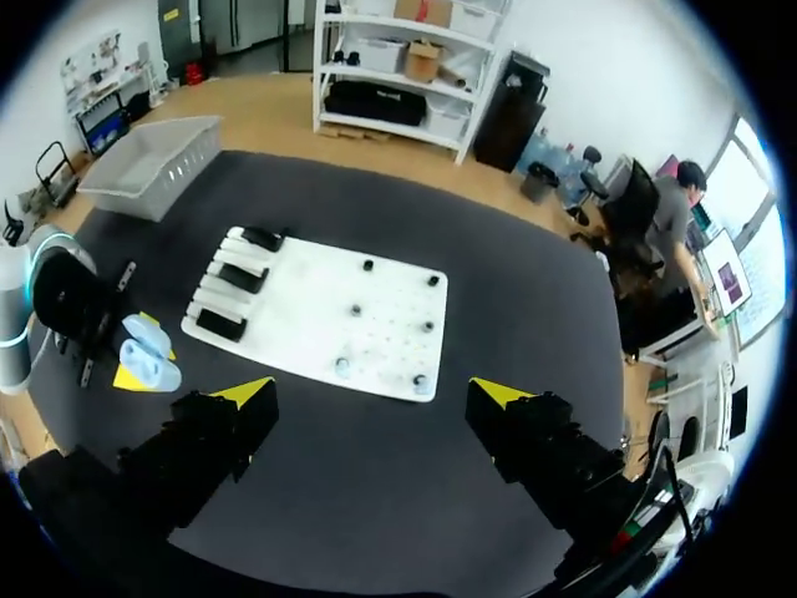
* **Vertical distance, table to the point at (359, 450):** 0.0 centimeters.
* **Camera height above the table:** 27.2 centimeters.
